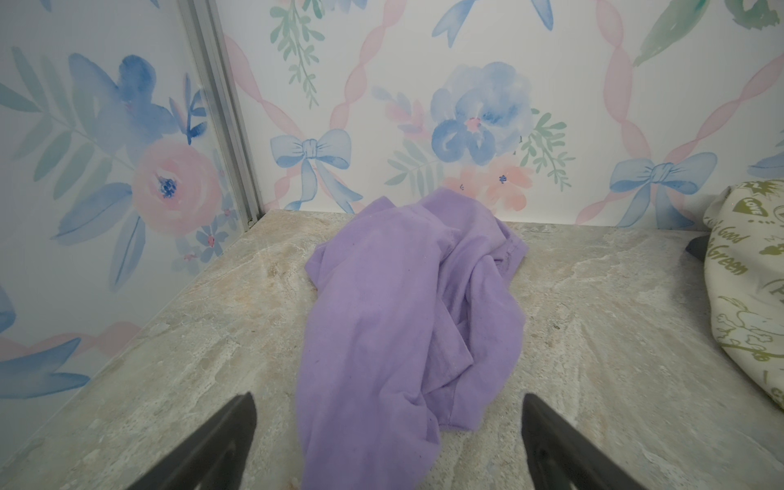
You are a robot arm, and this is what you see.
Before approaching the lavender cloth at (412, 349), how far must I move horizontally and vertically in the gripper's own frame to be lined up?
right: 0.022 meters, then down: 0.068 meters
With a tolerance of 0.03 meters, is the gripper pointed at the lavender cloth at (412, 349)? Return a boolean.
false
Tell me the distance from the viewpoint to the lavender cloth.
0.208 meters
